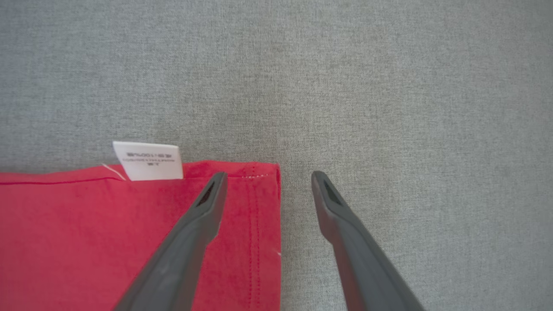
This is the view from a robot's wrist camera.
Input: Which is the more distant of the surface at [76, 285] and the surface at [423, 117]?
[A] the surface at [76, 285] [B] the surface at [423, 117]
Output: [B]
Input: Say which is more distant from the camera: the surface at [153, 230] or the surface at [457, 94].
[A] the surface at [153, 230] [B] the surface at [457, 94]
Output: [B]
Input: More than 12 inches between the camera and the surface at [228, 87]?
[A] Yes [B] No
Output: [B]
